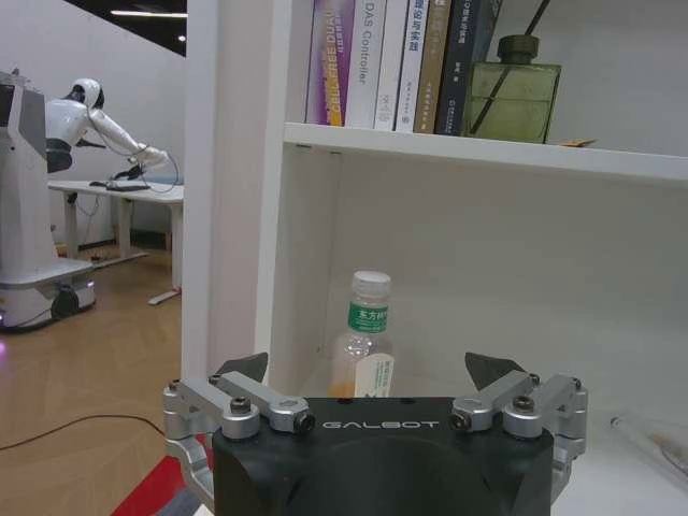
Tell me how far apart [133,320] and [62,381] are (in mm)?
678

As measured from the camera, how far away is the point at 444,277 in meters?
0.625

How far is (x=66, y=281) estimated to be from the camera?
2405mm

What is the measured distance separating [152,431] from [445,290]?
4.665ft

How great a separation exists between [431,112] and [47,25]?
159.14 inches

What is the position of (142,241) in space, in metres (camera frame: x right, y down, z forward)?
(-2.010, -0.224, 4.176)

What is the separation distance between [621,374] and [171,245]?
4062mm

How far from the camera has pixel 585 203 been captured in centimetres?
56.6

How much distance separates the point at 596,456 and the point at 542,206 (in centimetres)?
32.1

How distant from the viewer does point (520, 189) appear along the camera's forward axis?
579 mm

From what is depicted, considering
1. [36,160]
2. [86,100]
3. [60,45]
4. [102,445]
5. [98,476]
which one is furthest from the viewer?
[60,45]

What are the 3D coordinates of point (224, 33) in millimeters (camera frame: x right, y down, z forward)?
(-182, -346, 630)

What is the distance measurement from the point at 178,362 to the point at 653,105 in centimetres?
208.5

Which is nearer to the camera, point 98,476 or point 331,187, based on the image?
point 331,187

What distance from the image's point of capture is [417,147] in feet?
1.207

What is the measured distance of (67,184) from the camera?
9.387 feet

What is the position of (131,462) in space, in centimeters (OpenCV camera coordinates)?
(-72.2, 67.2, 141.8)

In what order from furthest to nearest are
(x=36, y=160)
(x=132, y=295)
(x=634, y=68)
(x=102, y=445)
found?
(x=132, y=295) > (x=36, y=160) > (x=102, y=445) > (x=634, y=68)

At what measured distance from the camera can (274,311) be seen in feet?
1.436

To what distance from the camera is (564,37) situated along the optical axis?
0.530m

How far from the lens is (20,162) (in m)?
2.064

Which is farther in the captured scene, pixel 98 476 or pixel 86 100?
pixel 86 100

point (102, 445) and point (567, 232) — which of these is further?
point (102, 445)
